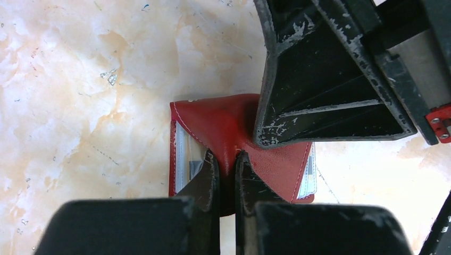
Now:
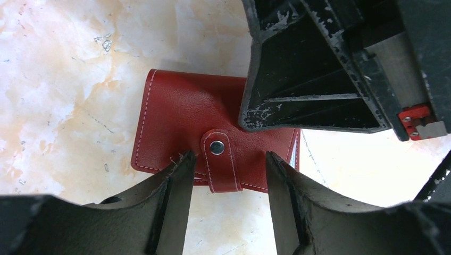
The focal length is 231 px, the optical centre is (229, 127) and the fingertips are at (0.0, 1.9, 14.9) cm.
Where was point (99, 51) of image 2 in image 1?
[105, 86]
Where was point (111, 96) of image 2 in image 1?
[117, 128]
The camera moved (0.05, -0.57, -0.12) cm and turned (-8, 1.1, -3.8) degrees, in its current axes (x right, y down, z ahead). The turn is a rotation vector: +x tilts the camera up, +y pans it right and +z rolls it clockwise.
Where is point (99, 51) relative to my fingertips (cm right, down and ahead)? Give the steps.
Same point in image 1: (105, 86)
Lens distortion: small
Corrected for the turn = (105, 86) rotated by (8, -1.1, 3.8) degrees = (99, 42)
Disparity in y = 42 − 51 = -9 px, too small to triangulate
Depth by eye ≈ 15.6 cm
Right of the camera = (x − centre x) × depth / focal length = (99 − 229) × 15.6 / 231 = -8.8 cm
Down from the camera = (y − centre y) × depth / focal length = (51 − 127) × 15.6 / 231 = -5.1 cm
Offset = (right, down, depth) − fingertips = (-8.8, -5.1, 15.6) − (0.0, 1.9, 14.9) = (-8.8, -7.0, 0.7) cm
Between the fingers? no
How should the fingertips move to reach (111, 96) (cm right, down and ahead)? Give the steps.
Same point in image 1: (117, 128)
Lens distortion: small
Corrected for the turn = (117, 128) rotated by (8, -1.1, 3.8) degrees = (111, 88)
Disparity in y = 88 − 96 = -8 px, too small to triangulate
Depth by eye ≈ 16.0 cm
Right of the camera = (x − centre x) × depth / focal length = (111 − 229) × 16.0 / 231 = -8.2 cm
Down from the camera = (y − centre y) × depth / focal length = (96 − 127) × 16.0 / 231 = -2.1 cm
Offset = (right, down, depth) − fingertips = (-8.2, -2.1, 16.0) − (0.0, 1.9, 14.9) = (-8.2, -4.0, 1.1) cm
Between the fingers? no
